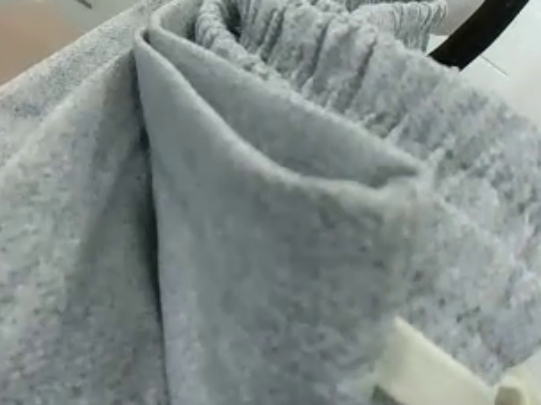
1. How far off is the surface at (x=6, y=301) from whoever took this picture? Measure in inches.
3.4 inches from the camera.
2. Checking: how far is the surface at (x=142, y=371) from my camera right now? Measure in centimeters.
9.3 centimeters.
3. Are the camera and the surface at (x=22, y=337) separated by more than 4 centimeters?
yes
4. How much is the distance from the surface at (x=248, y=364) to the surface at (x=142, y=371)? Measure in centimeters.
1.7 centimeters or so.
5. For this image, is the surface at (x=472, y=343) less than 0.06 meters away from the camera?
no
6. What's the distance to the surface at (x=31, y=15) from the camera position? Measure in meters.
About 0.745 meters.
